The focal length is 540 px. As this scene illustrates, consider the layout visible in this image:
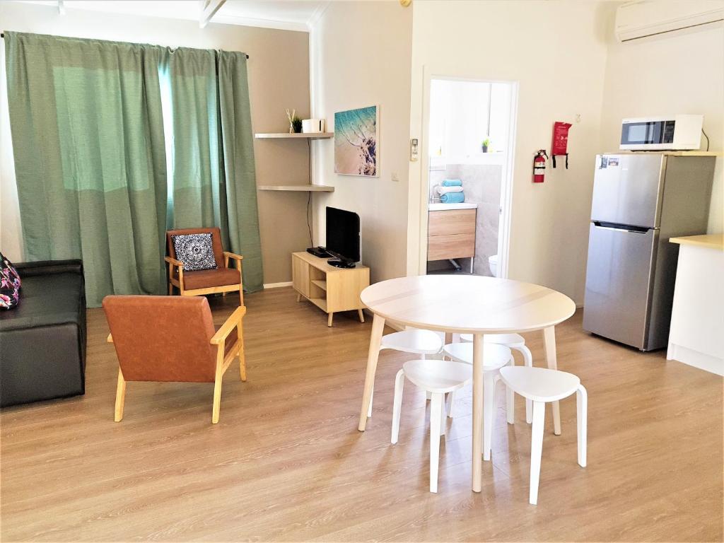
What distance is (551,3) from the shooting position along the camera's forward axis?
4.42 metres

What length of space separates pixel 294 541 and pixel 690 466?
6.07 feet

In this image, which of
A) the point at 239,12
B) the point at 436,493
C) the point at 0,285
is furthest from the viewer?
the point at 239,12

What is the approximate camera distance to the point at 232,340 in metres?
3.34

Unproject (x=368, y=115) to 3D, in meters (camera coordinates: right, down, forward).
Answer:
(0.06, -1.33, 4.61)

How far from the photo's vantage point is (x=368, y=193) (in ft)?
15.8

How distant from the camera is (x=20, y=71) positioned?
4.66 meters

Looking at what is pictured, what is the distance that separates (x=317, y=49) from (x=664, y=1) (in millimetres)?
3152

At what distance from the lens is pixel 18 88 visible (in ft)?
15.3

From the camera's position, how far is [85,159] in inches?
197

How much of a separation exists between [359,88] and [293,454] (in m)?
3.31

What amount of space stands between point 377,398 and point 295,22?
4.15m

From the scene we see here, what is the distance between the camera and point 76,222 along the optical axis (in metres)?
5.08

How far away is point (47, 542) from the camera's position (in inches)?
80.4

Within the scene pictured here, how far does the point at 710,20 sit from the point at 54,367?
15.9 ft

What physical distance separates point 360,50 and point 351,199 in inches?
52.2

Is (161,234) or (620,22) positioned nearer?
(620,22)

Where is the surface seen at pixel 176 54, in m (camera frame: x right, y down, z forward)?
(-1.77, -2.06, 5.16)

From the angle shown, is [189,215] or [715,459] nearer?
[715,459]

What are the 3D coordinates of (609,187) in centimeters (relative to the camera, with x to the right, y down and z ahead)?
(188, -64, 411)

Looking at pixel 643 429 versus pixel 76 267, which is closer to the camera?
pixel 643 429

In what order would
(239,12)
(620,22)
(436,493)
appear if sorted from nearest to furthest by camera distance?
1. (436,493)
2. (620,22)
3. (239,12)

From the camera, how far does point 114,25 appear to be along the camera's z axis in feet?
16.5
